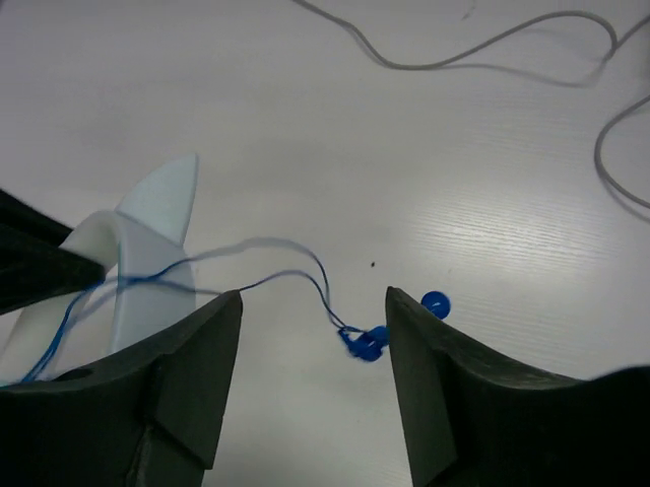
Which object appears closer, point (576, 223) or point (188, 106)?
point (576, 223)

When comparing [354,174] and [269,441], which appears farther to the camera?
[354,174]

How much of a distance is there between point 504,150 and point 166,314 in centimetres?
34.2

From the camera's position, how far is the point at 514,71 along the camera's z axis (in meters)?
0.38

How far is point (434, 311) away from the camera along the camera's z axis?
352 millimetres

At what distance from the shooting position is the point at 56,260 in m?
0.21

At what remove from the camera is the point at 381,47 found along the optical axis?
0.42 meters

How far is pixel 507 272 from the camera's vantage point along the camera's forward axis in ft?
1.13

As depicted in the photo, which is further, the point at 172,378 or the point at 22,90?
the point at 22,90

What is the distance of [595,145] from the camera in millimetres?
350

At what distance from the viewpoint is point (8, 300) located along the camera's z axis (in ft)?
0.67

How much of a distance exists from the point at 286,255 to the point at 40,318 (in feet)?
0.69

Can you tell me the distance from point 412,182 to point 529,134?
0.374ft

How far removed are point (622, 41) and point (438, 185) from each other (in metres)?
0.21

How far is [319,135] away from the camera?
0.41 meters

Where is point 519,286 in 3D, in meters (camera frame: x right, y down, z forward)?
(0.164, 0.034, 0.341)

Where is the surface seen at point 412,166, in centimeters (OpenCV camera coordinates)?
(8.2, -7.6, 38.5)

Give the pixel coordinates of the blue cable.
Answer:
(363, 344)
